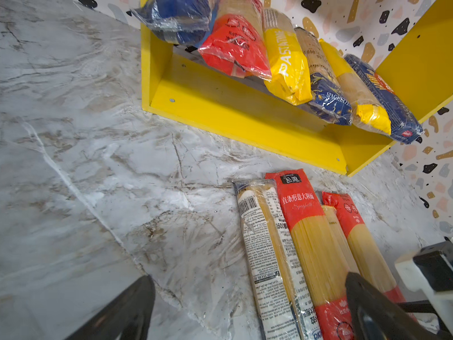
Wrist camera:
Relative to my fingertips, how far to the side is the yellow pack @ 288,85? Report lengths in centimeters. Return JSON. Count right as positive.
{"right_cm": 5.3}
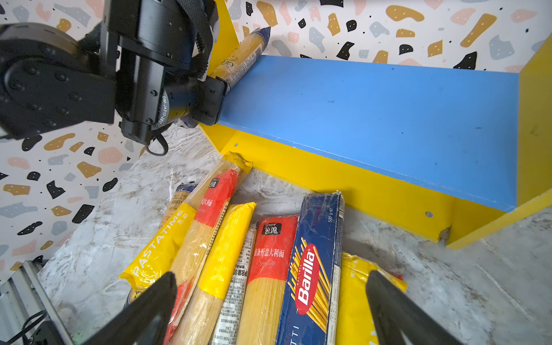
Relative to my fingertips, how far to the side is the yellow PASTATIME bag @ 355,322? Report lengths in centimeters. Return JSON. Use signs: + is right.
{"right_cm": 10.5}
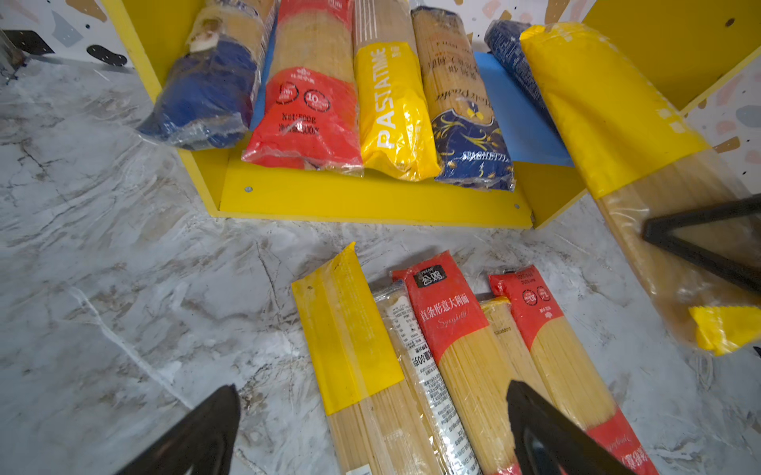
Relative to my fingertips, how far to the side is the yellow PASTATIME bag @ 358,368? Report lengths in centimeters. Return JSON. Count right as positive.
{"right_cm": -1.5}
